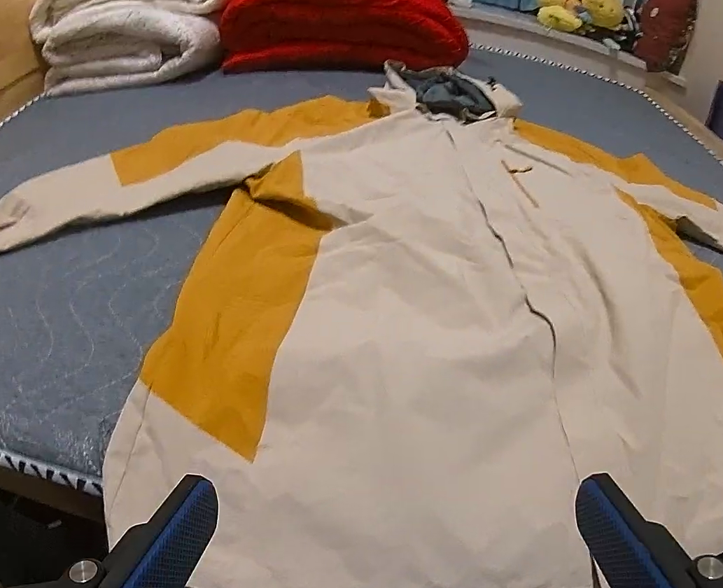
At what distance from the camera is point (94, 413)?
0.870 ft

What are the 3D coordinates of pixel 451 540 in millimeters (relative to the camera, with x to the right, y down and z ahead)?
(51, 142, 215)

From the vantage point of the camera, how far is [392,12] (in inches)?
30.64

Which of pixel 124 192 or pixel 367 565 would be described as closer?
pixel 367 565

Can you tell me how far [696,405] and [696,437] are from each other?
3.4cm

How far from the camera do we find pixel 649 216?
1.609 feet

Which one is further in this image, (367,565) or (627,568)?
(367,565)

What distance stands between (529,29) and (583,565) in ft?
5.055

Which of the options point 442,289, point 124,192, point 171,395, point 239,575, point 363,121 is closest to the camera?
point 239,575

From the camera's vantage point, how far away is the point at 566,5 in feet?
3.902

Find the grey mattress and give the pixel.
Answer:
(14, 335)

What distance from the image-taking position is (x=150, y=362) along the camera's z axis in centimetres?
28.0

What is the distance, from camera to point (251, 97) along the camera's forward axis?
2.505 feet

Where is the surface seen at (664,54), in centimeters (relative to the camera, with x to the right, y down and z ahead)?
(106.6, -93.5, 110.4)

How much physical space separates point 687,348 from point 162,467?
459 mm

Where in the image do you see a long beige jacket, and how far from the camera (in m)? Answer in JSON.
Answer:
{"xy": [434, 309], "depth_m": 0.339}

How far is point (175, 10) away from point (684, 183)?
118.4 cm

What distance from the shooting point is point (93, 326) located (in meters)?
0.324

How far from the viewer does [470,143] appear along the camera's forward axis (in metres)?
0.593
